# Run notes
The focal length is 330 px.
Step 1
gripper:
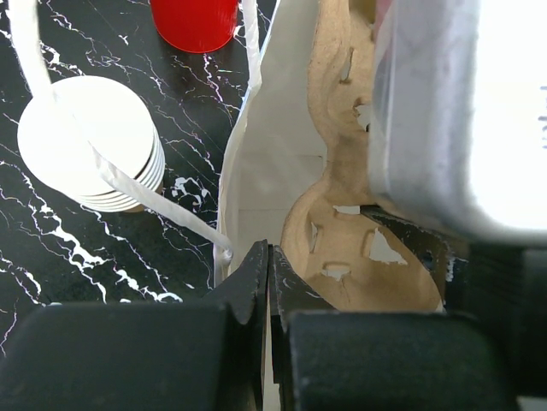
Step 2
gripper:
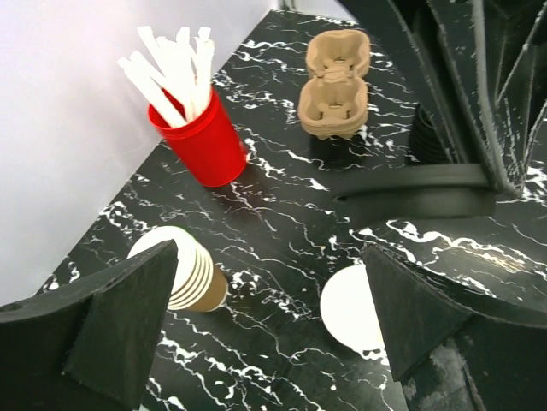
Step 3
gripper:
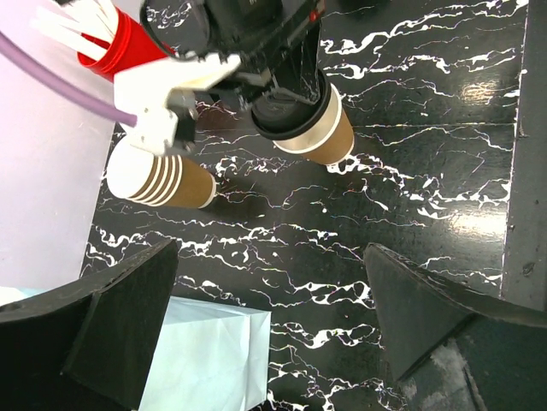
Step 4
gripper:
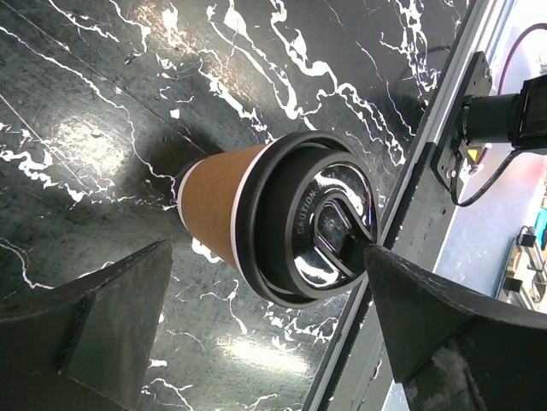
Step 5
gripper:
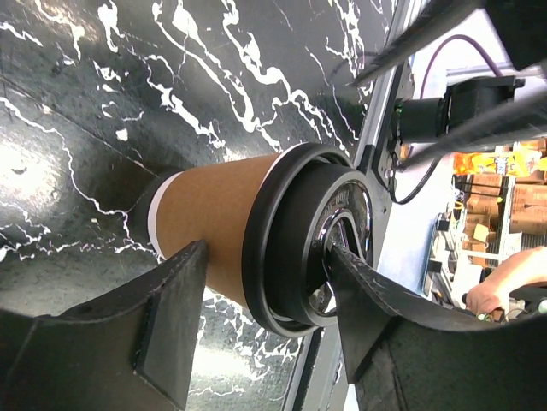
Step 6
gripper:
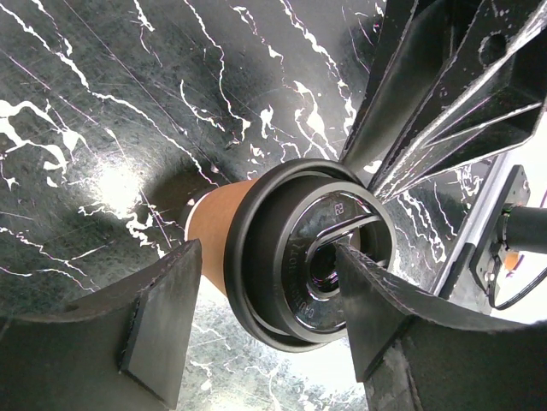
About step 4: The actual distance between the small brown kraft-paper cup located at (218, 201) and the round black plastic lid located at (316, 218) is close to 0.047m.
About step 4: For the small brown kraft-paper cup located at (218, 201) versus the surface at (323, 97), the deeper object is the surface at (323, 97).
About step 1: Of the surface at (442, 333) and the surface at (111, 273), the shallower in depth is the surface at (442, 333).
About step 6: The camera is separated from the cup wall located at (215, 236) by 0.161m.
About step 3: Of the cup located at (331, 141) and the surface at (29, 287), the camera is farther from the surface at (29, 287).
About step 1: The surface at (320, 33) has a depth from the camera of 0.149m.
